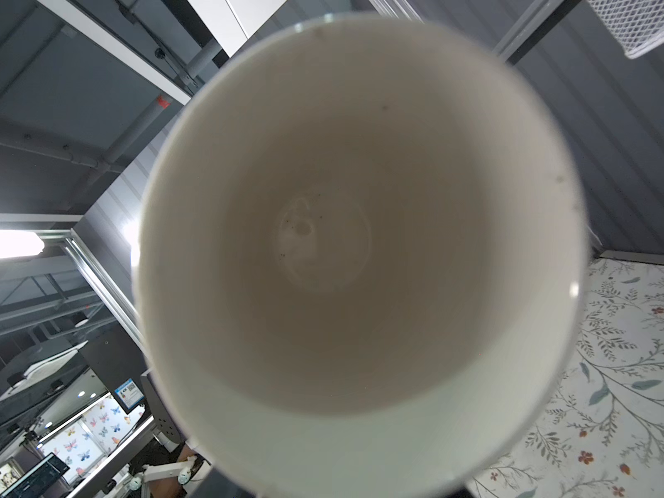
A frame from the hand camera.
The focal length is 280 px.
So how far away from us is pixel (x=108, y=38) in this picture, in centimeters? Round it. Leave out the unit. 145
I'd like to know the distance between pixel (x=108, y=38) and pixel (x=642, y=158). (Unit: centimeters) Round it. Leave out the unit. 216
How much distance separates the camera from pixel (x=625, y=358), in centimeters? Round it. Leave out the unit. 42
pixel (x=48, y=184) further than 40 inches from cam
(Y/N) Y
